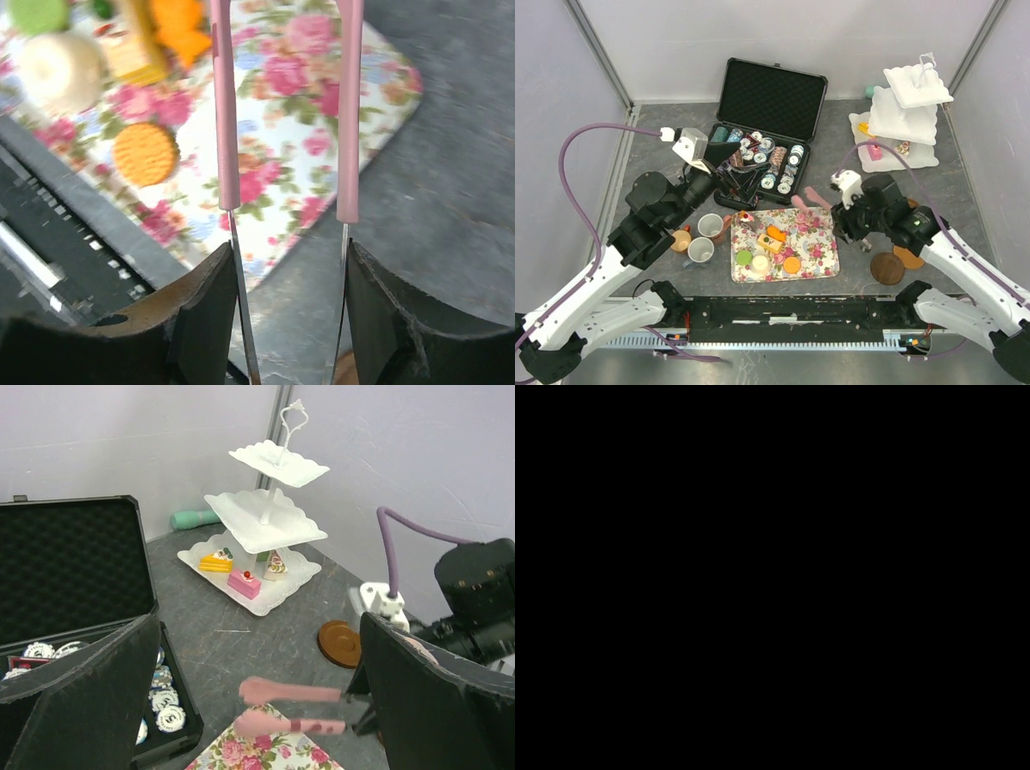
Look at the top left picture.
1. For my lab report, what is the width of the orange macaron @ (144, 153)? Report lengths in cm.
roughly 5.0cm
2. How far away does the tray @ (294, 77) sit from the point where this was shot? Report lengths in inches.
It's about 10.6in away.
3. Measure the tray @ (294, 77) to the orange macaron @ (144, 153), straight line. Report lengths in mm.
Best guess: 123mm.
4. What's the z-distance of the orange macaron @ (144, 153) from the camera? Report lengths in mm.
Roughly 275mm.
